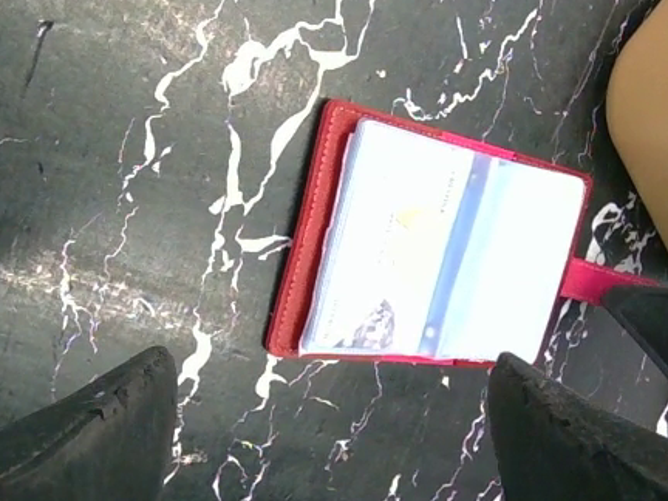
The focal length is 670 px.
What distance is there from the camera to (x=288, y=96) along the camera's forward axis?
0.816 feet

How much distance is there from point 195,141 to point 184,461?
5.02 inches

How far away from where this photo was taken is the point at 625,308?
0.333 meters

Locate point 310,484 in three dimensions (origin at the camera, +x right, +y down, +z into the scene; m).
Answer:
(-0.011, 0.108, 0.302)

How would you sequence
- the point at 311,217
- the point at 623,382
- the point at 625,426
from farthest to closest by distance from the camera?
1. the point at 623,382
2. the point at 311,217
3. the point at 625,426

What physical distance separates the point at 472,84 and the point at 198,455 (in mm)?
193

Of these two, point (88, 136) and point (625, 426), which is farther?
point (88, 136)

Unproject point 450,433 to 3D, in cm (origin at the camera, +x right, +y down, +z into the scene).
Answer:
(6.0, 9.4, 34.0)

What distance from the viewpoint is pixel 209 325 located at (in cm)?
25.7

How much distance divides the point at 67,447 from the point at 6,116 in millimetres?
148

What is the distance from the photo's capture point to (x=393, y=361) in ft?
0.984

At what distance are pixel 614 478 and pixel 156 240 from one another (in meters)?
0.188

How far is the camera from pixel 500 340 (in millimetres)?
324

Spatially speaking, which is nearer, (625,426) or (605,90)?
(625,426)

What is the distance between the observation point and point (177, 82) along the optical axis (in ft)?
0.748

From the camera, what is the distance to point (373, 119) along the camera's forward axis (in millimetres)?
261

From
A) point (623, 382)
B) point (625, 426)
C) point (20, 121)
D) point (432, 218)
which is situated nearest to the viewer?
point (625, 426)

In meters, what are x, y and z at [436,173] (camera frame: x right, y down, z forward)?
(0.043, -0.031, 0.278)

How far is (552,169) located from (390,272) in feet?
0.341

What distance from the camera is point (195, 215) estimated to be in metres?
0.242

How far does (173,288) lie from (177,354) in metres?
0.027

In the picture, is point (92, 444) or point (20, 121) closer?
point (92, 444)

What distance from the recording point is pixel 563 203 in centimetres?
31.9
